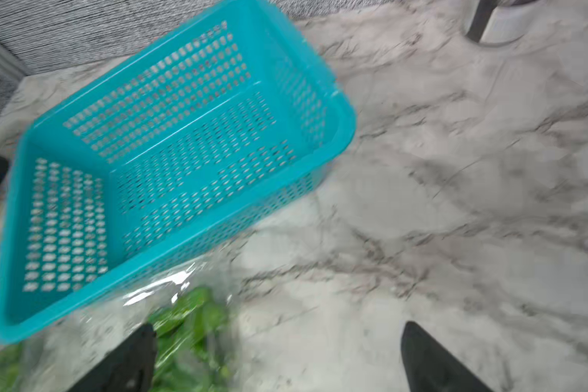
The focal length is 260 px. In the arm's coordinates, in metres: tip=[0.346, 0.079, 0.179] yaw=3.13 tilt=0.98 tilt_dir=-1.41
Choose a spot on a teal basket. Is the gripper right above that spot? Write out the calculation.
Teal basket: at (210, 130)
Going straight down, the gripper lands at: (324, 342)
Error right in the image ≈ -0.150 m
Error up in the image ≈ 0.262 m
Image right, in the arm's axes = (cos(yaw), sin(yaw)) = (cos(3.13), sin(3.13)) = (-1.000, 0.012)
Image up, in the arm's axes = (-sin(yaw), cos(yaw)) = (-0.012, -1.000)
Move = error right × image right + error up × image up = -0.150 × (-1.000, 0.012) + 0.262 × (-0.012, -1.000) = (0.147, -0.264) m
Target = tip + move = (0.346, 0.079) + (0.147, -0.264) = (0.493, -0.185) m
Length of the move = √(0.147² + (-0.264)²) = 0.302 m
Lined up (within 0.02 m)? 0.302 ≥ 0.02, so no
